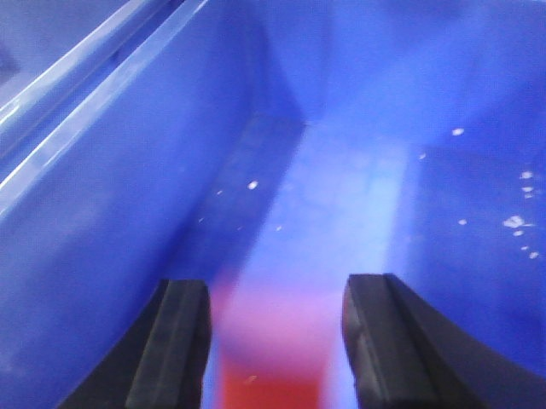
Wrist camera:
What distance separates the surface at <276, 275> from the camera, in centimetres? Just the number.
36.4
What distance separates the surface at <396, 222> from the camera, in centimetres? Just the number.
39.7
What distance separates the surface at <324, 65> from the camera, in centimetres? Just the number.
43.6
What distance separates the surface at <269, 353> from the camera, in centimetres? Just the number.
32.2
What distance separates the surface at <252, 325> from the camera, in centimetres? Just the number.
33.6
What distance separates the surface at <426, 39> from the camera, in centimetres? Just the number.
38.5
